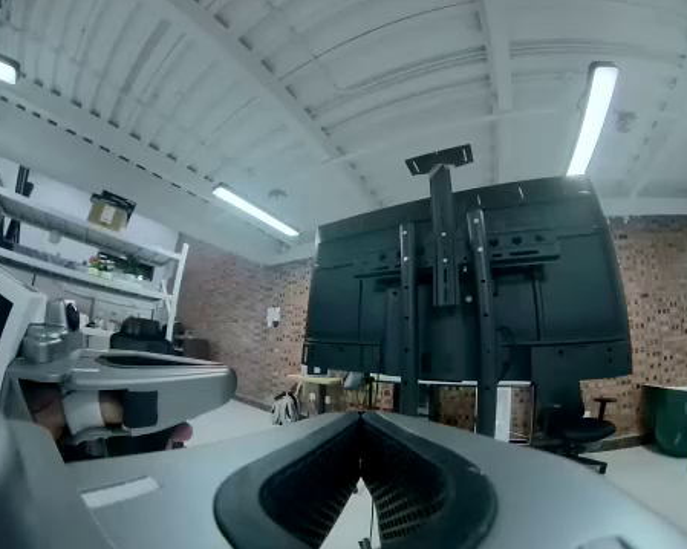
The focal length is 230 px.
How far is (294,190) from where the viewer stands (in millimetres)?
2431

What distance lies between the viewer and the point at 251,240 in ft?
11.873

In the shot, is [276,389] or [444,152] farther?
[276,389]

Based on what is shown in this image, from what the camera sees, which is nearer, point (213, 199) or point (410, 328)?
point (410, 328)

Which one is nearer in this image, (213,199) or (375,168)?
(375,168)

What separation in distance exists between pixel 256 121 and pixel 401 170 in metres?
1.466

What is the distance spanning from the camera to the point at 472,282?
0.636 metres

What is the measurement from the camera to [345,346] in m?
0.829

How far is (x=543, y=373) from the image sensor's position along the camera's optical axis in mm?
448

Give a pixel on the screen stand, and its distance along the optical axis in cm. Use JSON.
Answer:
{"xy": [465, 282], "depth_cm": 64.7}

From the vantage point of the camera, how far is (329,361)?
842 mm

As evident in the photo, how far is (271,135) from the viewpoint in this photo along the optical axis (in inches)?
76.14

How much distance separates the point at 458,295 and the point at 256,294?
12.752ft

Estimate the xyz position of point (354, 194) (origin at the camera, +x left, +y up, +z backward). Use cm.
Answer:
(-11.0, 86.9, -247.9)

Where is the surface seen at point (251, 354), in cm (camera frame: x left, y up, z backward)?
(157.3, -131.7, -365.2)

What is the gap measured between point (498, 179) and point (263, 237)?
3.420 metres

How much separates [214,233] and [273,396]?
256.1cm

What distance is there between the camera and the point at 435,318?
0.667 m
